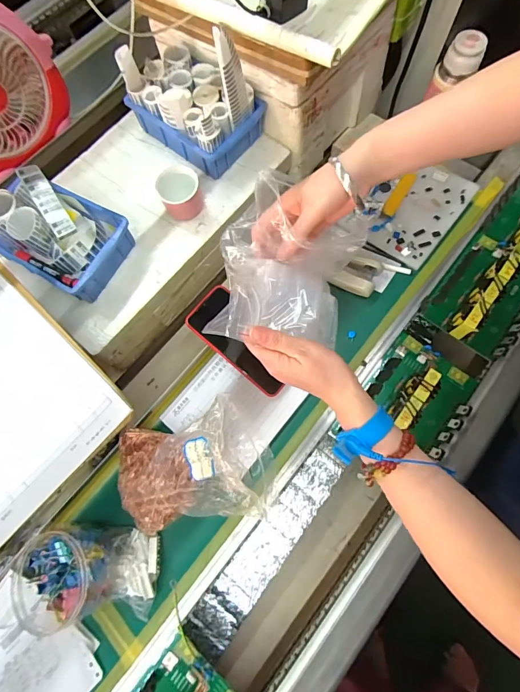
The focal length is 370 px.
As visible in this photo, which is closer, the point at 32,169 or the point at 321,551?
the point at 32,169

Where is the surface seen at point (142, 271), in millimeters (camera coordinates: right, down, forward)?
(-178, -116, 549)

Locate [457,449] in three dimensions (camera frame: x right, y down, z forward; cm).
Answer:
(26.1, 13.4, 49.6)

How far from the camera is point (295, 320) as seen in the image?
360 millimetres

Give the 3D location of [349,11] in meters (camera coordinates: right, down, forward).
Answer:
(0.103, -0.386, 0.404)

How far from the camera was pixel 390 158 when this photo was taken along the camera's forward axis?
1.075 ft

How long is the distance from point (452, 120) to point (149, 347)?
518 mm

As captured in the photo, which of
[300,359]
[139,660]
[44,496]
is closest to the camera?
[300,359]

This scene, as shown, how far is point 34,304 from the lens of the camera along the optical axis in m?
0.448

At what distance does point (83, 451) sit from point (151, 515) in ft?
0.383

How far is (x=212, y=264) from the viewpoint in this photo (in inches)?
24.44

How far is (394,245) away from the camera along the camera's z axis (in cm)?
56.7

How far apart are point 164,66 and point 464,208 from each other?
1.704 feet

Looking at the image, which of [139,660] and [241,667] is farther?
[241,667]

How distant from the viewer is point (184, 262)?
549mm

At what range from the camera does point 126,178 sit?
59.0 centimetres

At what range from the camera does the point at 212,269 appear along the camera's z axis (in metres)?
0.630

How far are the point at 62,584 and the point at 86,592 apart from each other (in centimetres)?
3.3

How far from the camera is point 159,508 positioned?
17.31 inches

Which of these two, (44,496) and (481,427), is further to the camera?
(481,427)

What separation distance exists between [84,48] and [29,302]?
24.01 inches

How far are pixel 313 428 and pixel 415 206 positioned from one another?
1.271ft

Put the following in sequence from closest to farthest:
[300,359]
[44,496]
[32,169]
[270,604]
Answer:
[300,359] → [44,496] → [32,169] → [270,604]
